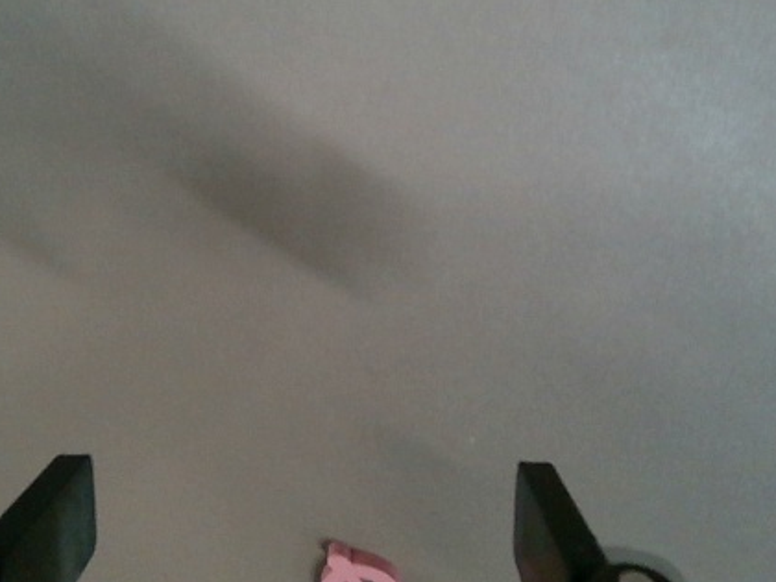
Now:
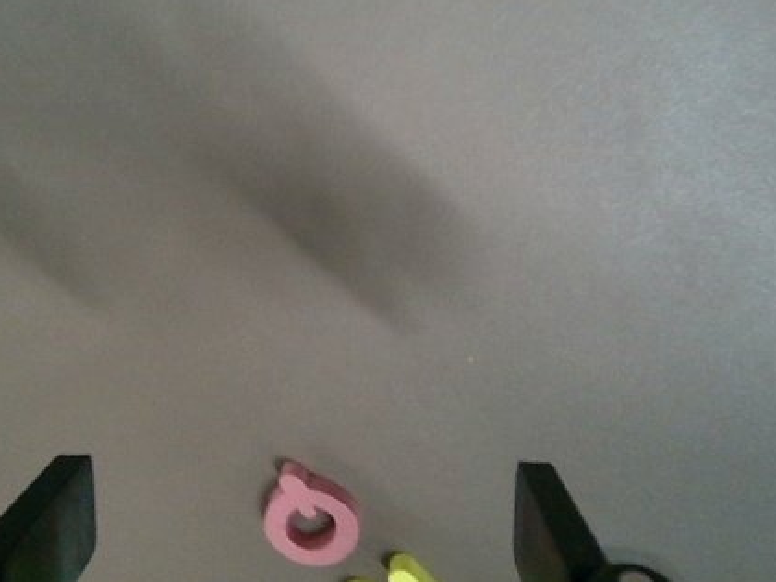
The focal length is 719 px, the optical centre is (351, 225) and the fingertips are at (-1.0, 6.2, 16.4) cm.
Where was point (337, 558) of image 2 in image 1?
out of view
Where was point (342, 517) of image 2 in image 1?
out of view
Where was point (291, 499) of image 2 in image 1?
[339, 575]
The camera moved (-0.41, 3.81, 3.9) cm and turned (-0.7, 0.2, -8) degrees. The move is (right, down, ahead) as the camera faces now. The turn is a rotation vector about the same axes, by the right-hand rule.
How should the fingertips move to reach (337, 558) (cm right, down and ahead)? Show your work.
In image 1: out of view, so can't triangulate
Depth ≈ 24.5 cm
Right of the camera = (x - centre x) × depth / focal length = (337 - 351) × 24.5 / 719 = -0.5 cm
Down from the camera = (y - centre y) × depth / focal length = (558 - 225) × 24.5 / 719 = 11.3 cm
From the fingertips = (right, down, depth) - fingertips = (-0.5, 11.3, 24.5) - (-1.0, 6.2, 16.4) = (0.5, 5.1, 8.1) cm
Between the fingers? no
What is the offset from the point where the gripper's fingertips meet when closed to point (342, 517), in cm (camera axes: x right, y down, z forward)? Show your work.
In image 1: out of view, so can't triangulate
Depth ≈ 24.0 cm
Right of the camera = (x - centre x) × depth / focal length = (342 - 351) × 24.0 / 719 = -0.3 cm
Down from the camera = (y - centre y) × depth / focal length = (517 - 225) × 24.0 / 719 = 9.7 cm
From the fingertips = (right, down, depth) - fingertips = (-0.3, 9.7, 24.0) - (-1.0, 6.2, 16.4) = (0.7, 3.5, 7.6) cm
Between the fingers? no
